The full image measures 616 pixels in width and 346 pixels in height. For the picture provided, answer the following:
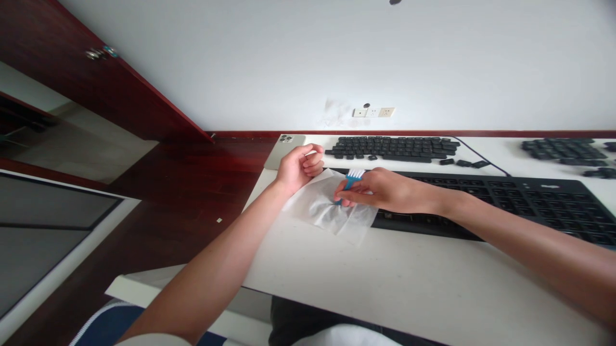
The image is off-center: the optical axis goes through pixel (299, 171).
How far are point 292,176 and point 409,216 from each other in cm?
22.1

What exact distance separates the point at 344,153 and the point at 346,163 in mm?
35

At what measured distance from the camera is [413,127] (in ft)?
3.704

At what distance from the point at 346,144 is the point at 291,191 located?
0.215 m

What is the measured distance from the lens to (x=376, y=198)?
8.12 inches

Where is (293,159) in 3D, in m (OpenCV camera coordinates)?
(-0.011, -0.029, 0.266)

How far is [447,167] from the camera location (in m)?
0.305

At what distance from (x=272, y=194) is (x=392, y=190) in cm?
18.8

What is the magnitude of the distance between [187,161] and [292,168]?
1.828 metres

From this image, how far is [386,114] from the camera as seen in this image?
42.02 inches

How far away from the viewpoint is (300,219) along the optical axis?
0.927ft

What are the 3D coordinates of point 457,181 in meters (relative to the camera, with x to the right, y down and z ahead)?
(0.290, 0.022, 0.273)

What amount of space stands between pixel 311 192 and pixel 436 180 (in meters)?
0.239

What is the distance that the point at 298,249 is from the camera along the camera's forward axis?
255mm

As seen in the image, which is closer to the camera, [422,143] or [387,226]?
[387,226]

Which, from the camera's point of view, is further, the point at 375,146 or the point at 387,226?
the point at 375,146

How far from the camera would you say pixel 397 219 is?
25.6 cm

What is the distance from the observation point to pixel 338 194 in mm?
247

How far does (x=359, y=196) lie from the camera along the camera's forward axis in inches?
8.66

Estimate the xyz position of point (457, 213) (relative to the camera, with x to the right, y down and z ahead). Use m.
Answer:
(0.182, 0.063, 0.171)
